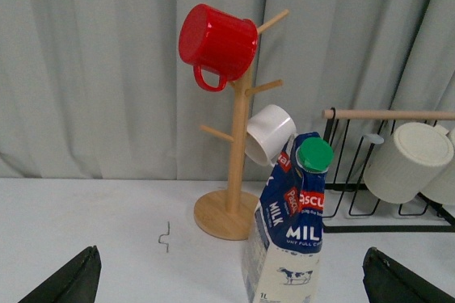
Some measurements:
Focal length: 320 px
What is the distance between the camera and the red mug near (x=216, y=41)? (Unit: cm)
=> 34.4
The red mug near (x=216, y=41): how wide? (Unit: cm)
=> 8.8
